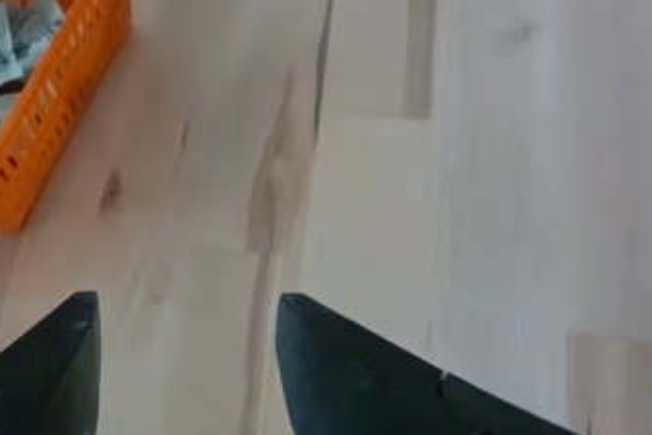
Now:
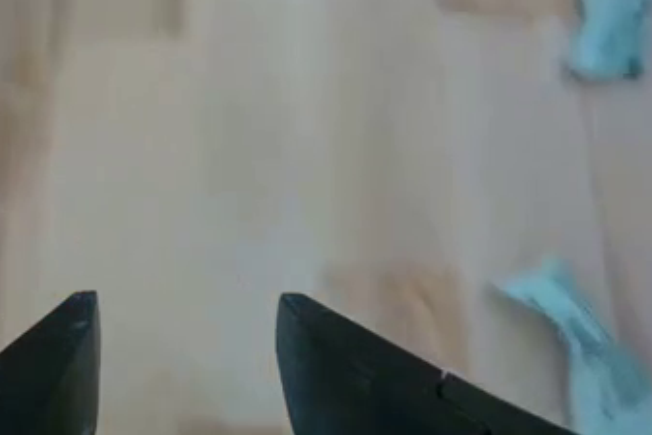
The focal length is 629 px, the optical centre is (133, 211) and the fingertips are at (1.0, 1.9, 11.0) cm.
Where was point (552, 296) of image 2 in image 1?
out of view
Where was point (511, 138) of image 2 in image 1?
out of view
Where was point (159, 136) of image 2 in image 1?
[407, 203]
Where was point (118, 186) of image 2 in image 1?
[368, 244]
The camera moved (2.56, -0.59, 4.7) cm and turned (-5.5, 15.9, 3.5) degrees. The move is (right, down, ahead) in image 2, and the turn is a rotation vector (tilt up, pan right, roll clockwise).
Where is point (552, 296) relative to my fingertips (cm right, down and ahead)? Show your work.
Same point in image 1: out of view, so can't triangulate
Depth by eye ≈ 17.4 cm
Right of the camera = (x - centre x) · depth / focal length = (552 - 133) · 17.4 / 629 = 11.6 cm
Down from the camera = (y - centre y) · depth / focal length = (296 - 211) · 17.4 / 629 = 2.4 cm
From the fingertips = (right, down, depth) - fingertips = (11.6, 2.4, 17.4) - (1.0, 1.9, 11.0) = (10.6, 0.5, 6.4) cm
If I closed now, would that point be between the fingertips? no
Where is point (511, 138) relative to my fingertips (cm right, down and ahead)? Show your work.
Same point in image 1: out of view, so can't triangulate
Depth by eye ≈ 20.1 cm
Right of the camera = (x - centre x) · depth / focal length = (511 - 133) · 20.1 / 629 = 12.1 cm
Down from the camera = (y - centre y) · depth / focal length = (138 - 211) · 20.1 / 629 = -2.3 cm
From the fingertips = (right, down, depth) - fingertips = (12.1, -2.3, 20.1) - (1.0, 1.9, 11.0) = (11.1, -4.2, 9.1) cm
If I closed now, would that point be between the fingertips? no
